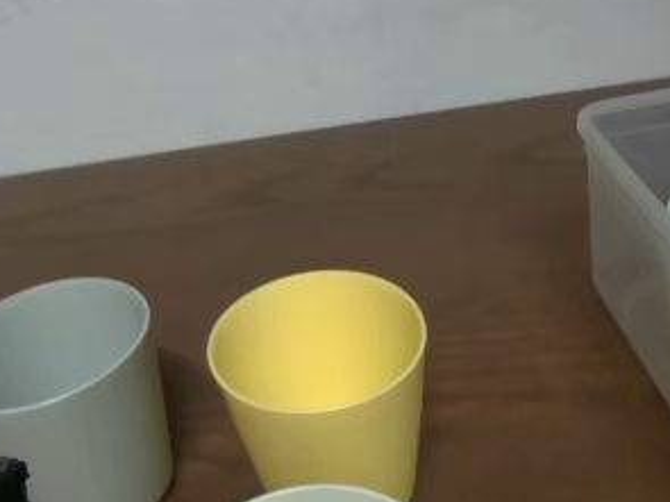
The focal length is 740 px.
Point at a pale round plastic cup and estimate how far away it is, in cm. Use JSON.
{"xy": [82, 355], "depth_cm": 30.8}
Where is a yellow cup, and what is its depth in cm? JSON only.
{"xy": [314, 346], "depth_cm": 30.0}
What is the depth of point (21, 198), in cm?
55.2
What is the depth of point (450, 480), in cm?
30.2
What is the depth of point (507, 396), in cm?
33.8
